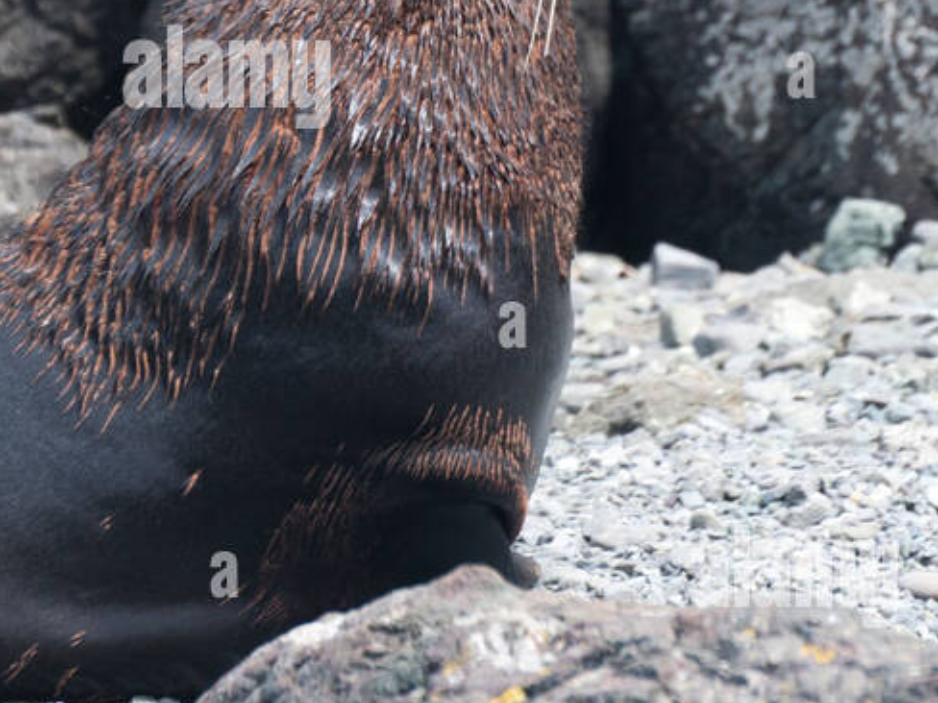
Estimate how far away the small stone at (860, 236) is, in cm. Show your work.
Opposite edges: (822, 236), (902, 236)
Real span ≈ 23.7 cm
Apparent span = 902 − 822 = 80 px
Focal length ≈ 2410 px
Distance from the camera = focal length × real span ÷ apparent span = 2410 × 23.7 ÷ 80 = 714.0 cm
